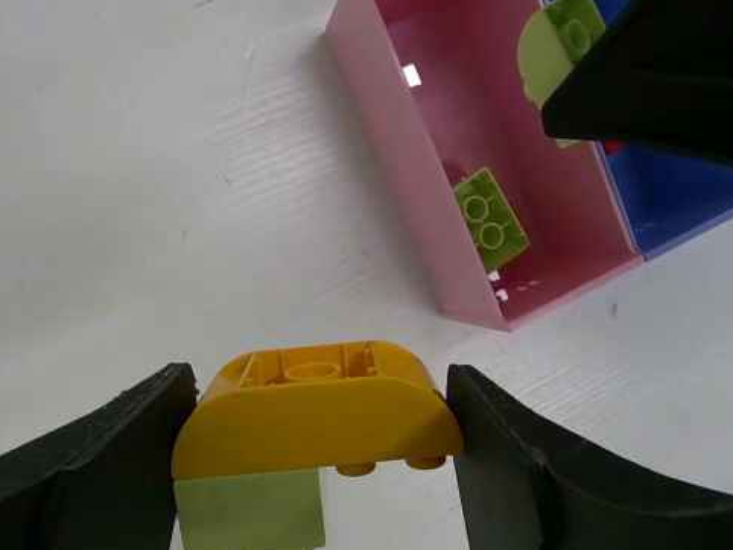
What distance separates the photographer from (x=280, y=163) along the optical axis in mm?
307

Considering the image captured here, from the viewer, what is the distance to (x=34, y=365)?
27.6 centimetres

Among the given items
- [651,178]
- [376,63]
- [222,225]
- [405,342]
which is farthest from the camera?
[651,178]

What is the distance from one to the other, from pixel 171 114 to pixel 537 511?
0.269 metres

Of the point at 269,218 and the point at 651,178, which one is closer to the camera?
the point at 269,218

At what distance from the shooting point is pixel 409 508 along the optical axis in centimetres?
32.4

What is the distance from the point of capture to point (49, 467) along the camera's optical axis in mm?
81

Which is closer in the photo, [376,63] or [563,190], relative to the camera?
[376,63]

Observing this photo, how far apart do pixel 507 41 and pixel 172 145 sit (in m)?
0.170

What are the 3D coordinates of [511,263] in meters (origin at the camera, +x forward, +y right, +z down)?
(0.332, 0.080, -0.006)

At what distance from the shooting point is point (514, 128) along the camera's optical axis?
31.8cm

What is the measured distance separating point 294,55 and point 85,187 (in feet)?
0.405

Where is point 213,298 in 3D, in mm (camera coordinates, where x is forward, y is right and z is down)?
(298, -78, 12)

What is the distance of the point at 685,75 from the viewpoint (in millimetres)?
175

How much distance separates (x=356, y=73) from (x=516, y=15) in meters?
0.077

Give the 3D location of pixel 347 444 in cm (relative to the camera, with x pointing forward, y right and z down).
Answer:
(12.5, -0.4, 3.6)

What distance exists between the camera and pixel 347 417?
12.4 cm

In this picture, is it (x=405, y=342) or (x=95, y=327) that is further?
(x=405, y=342)

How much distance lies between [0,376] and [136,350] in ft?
0.207

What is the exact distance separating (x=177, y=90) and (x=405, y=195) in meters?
0.124

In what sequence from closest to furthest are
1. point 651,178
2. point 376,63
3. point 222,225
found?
1. point 376,63
2. point 222,225
3. point 651,178

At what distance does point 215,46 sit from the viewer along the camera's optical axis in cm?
29.9

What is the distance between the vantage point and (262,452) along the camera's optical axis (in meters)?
0.123
